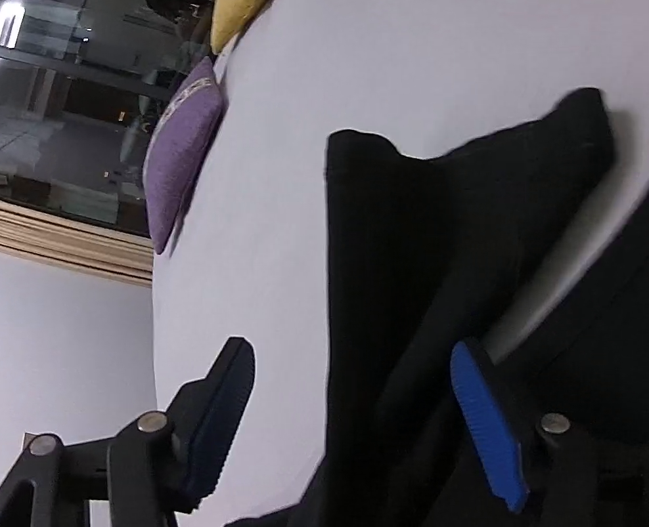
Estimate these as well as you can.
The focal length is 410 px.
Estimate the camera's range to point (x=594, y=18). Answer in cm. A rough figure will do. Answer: 12
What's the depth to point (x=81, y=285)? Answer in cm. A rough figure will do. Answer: 225
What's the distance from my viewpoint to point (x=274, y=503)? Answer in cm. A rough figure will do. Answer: 26
